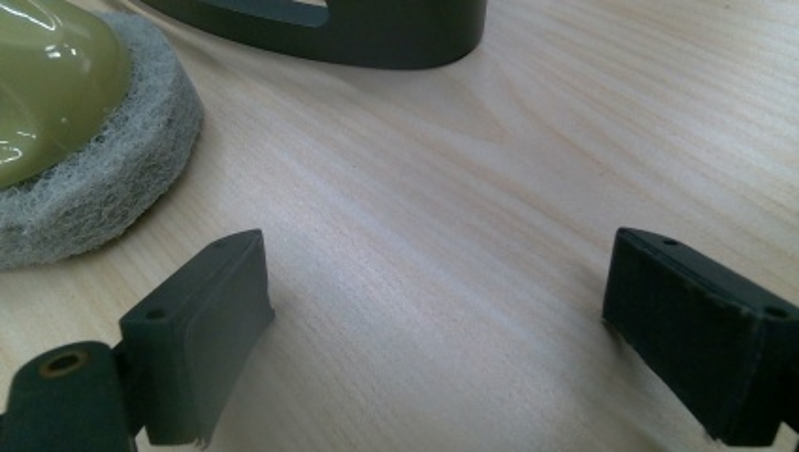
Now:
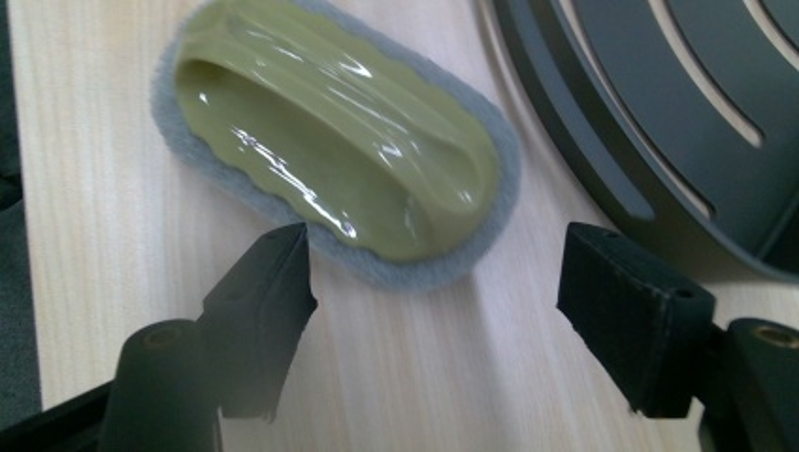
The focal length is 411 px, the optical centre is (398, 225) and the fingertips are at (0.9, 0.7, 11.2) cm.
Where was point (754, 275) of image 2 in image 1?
out of view
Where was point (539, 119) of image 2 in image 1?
[199, 29]
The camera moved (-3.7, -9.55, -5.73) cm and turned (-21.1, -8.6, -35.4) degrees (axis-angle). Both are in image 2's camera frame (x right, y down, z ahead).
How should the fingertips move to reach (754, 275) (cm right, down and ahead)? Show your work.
Match in image 1: out of view, so can't triangulate
Depth by eye ≈ 12.7 cm
Right of the camera = (x - centre x) × depth / focal length = (754 - 398) × 12.7 / 411 = 11.0 cm
Down from the camera = (y - centre y) × depth / focal length = (275 - 225) × 12.7 / 411 = 1.5 cm
Offset = (right, down, depth) - fingertips = (11.0, 1.5, 12.7) - (0.9, 0.7, 11.2) = (10.1, 0.8, 1.5) cm
If I closed now, would that point be between the fingertips? no
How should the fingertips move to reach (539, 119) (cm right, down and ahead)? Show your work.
Match in image 1: (199, 29)
Lens distortion: small
With the camera's turn undone = (199, 29) rotated by (21.1, 8.6, 35.4) degrees = (458, -284)
Parallax in y = -284 - 119 = -403 px
Pixels from centre = -284 - 225 = -509 px
Depth = (focal length × move down - pixels from centre × move ahead) / parallax = (411 × (-9.55) - (-509) × (-5.73)) / (-403) = (-3925.05 - 2916.57) / (-403) = -6841.62 / (-403) = 17.0 cm
Right of the camera = (x - centre x) × depth / focal length = (539 - 398) × 17.0 / 411 = 5.8 cm
Down from the camera = (y - centre y) × depth / focal length = (119 - 225) × 17.0 / 411 = -4.4 cm
Offset = (right, down, depth) - fingertips = (5.8, -4.4, 17.0) - (0.9, 0.7, 11.2) = (4.9, -5.1, 5.8) cm
If I closed now, would that point be between the fingertips? no
